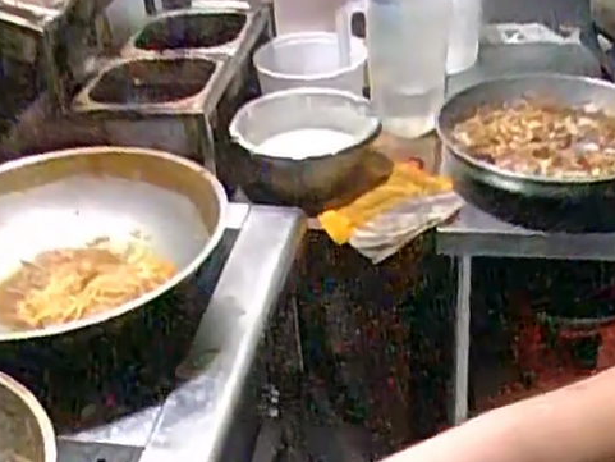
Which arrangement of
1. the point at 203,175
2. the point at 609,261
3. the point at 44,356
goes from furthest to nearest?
the point at 609,261
the point at 203,175
the point at 44,356

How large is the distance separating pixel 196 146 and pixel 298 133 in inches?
7.75

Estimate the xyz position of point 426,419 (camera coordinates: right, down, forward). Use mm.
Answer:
(160, 252, 1201)

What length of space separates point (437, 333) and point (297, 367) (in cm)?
18.6

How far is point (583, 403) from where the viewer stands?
0.362 metres

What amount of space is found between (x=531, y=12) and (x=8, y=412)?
1172mm

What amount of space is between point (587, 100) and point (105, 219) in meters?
0.674

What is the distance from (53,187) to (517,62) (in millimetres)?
931

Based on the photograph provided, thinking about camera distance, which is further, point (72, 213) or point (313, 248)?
point (313, 248)

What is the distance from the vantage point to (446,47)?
1516mm

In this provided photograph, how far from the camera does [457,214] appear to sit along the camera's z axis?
113.9cm

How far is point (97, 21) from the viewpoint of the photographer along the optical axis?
1.260 m

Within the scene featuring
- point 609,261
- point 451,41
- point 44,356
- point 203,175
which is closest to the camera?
point 44,356

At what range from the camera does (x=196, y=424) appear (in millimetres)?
822

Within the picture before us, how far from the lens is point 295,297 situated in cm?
112.4

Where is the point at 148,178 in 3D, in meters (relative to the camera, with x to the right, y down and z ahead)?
(-0.172, -0.057, 1.001)

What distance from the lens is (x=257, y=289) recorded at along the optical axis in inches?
42.85

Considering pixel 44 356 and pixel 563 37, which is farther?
pixel 563 37

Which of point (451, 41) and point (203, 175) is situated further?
point (451, 41)

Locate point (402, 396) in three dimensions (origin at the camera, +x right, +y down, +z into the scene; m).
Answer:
(0.124, 0.217, 1.179)

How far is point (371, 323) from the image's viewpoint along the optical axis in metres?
1.158

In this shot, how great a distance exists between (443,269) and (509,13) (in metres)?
0.605

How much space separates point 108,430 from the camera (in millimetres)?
807
